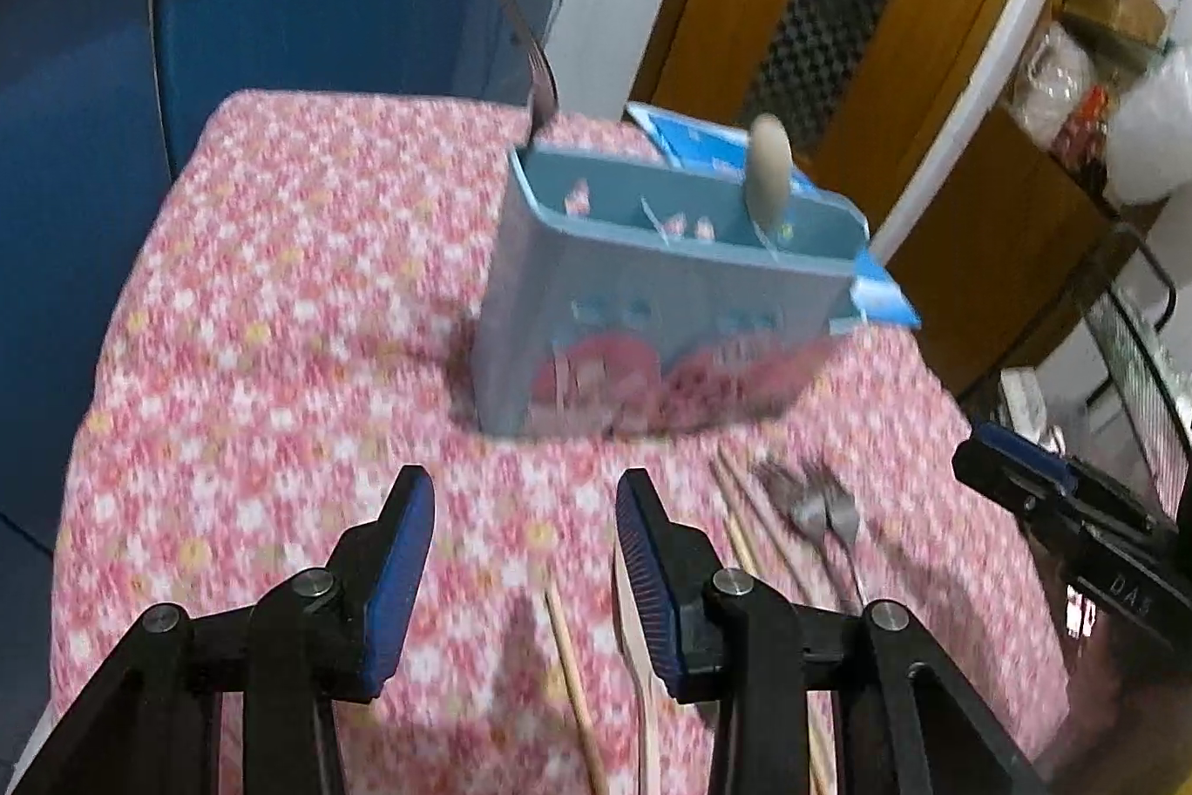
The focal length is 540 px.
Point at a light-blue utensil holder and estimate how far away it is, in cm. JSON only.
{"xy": [613, 325], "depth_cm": 19.4}
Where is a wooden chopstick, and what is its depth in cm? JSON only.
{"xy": [551, 588], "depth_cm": 19.3}
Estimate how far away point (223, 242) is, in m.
0.267
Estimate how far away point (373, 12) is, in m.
0.640
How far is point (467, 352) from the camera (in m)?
0.268
